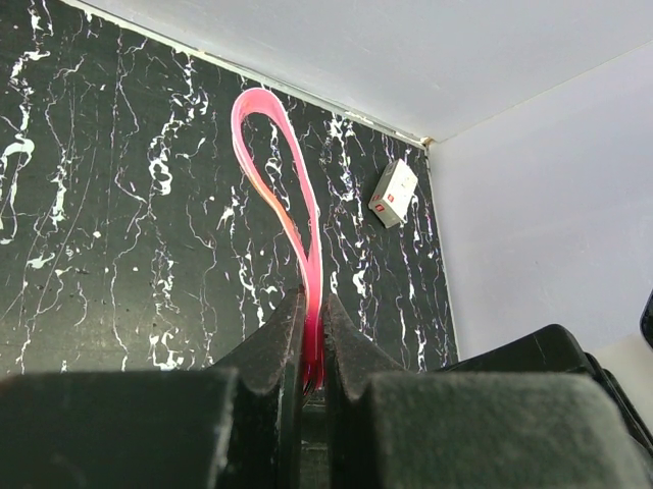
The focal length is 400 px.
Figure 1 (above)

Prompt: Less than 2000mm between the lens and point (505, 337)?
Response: Yes.

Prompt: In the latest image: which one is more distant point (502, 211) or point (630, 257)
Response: point (502, 211)

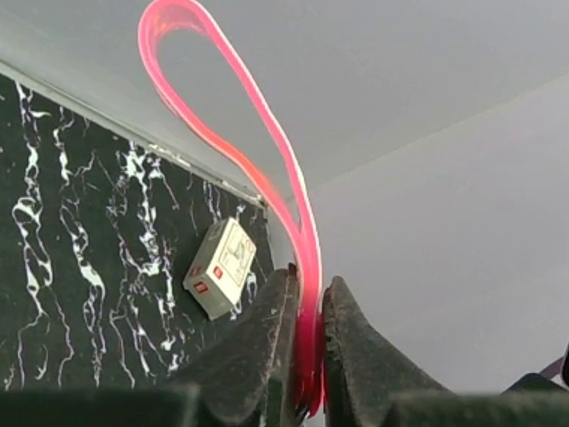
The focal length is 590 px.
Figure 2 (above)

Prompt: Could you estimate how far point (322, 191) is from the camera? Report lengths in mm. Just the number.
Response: 883

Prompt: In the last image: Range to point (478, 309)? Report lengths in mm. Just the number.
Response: 702

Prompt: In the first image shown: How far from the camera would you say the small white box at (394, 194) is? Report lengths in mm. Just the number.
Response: 665

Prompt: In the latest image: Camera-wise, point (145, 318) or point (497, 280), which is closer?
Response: point (145, 318)

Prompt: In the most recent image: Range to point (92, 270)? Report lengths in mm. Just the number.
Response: 530

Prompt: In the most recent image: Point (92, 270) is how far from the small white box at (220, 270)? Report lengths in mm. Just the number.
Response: 150

